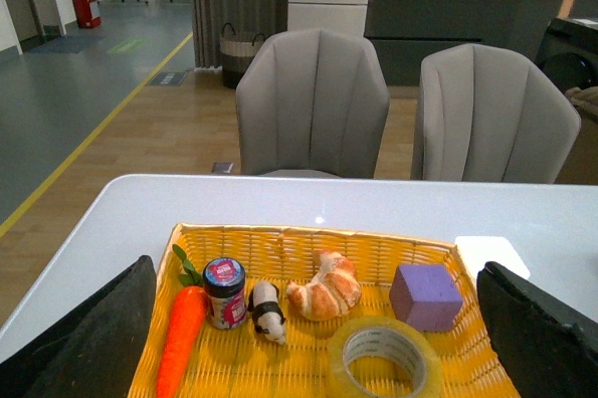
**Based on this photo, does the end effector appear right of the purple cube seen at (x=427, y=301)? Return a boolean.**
false

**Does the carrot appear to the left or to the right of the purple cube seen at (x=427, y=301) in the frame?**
left

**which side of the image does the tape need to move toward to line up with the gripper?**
left

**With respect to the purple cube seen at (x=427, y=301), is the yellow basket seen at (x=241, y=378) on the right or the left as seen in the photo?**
left

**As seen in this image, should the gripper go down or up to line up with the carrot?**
down

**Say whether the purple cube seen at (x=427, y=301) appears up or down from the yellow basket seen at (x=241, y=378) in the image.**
up

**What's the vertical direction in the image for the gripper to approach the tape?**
down

